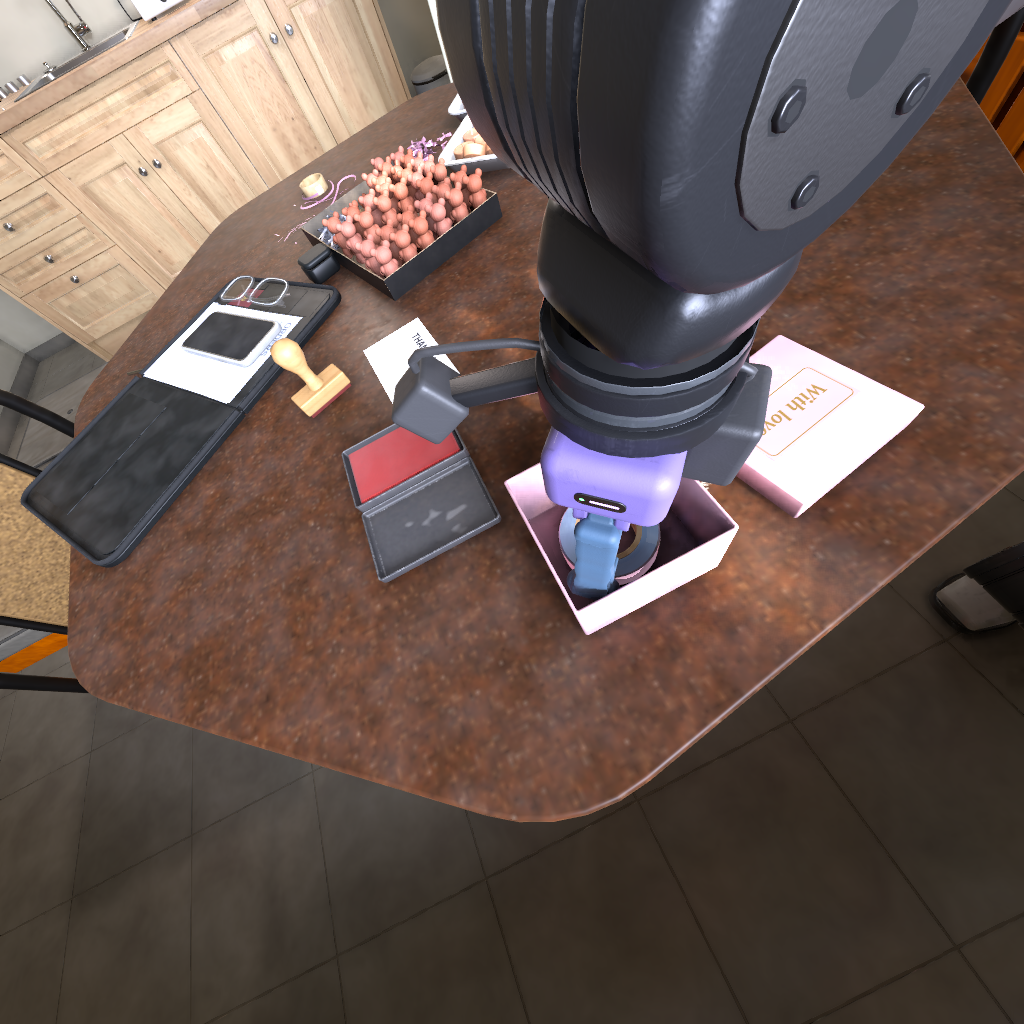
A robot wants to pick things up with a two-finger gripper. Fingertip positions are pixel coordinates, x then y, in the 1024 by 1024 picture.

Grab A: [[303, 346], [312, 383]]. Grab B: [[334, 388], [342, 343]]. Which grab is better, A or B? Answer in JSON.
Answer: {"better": "A", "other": "misses"}

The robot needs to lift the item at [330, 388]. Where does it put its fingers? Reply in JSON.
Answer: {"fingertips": [[293, 390], [304, 347]]}

